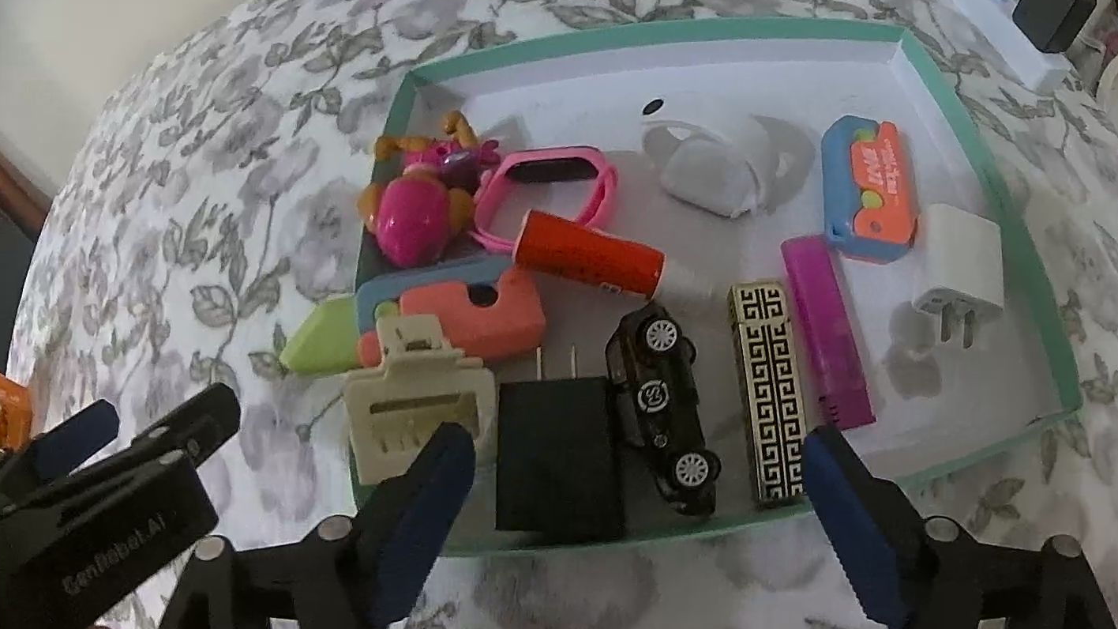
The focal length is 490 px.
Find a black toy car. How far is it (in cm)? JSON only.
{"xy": [648, 350], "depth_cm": 15.6}
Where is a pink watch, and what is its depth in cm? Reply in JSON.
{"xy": [578, 160], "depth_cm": 20.3}
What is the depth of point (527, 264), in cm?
17.1
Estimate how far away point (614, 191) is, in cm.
21.7
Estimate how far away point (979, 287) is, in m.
0.16
